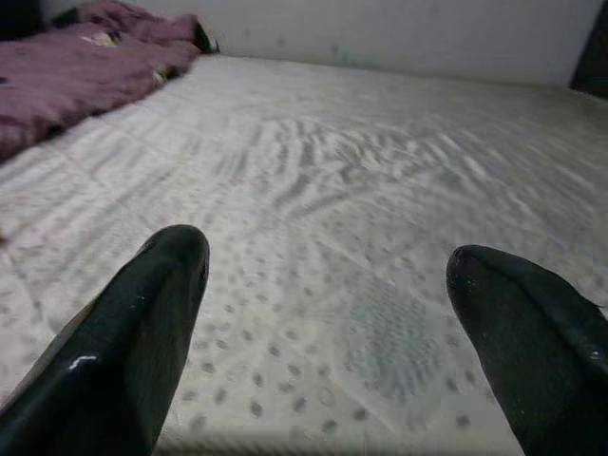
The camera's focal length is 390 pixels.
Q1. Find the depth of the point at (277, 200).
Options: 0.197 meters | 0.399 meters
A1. 0.399 meters

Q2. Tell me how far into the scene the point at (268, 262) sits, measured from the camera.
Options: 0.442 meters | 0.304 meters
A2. 0.304 meters

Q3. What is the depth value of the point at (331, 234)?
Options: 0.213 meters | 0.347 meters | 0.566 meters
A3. 0.347 meters

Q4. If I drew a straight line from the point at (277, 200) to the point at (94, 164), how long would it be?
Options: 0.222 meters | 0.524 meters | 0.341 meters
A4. 0.222 meters

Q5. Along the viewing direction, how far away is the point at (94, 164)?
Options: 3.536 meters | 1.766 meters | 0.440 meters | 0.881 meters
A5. 0.440 meters

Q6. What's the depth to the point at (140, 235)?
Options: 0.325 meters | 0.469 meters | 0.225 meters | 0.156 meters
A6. 0.325 meters

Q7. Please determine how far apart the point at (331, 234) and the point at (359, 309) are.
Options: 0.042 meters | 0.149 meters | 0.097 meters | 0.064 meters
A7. 0.097 meters

